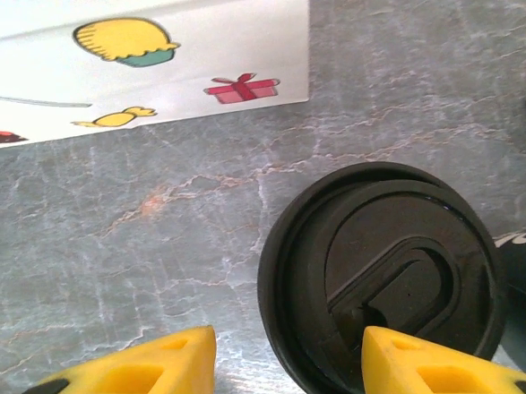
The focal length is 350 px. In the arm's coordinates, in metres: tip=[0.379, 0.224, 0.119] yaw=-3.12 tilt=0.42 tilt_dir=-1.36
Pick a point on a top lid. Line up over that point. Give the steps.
Top lid: pixel (383, 277)
Spot straight below the gripper: (294, 322)
Gap right in the picture ~ 0.028 m
Gap up in the picture ~ 0.014 m
Picture right, in the arm's axes = (cos(yaw), sin(yaw)) = (cos(-3.12), sin(-3.12)) = (-1.000, -0.022)
Picture up, in the arm's axes = (-sin(yaw), cos(yaw)) = (0.022, -1.000)
Move = gap right * picture right + gap up * picture up = 0.028 * (-1.000, -0.022) + 0.014 * (0.022, -1.000) = (-0.028, -0.015) m
Goal = tip + move = (0.379, 0.224) + (-0.028, -0.015) = (0.351, 0.209) m
Distance to move = sqrt((-0.028)**2 + (-0.015)**2) = 0.032 m
Already lined up (within 0.02 m)? 0.032 >= 0.02, so no
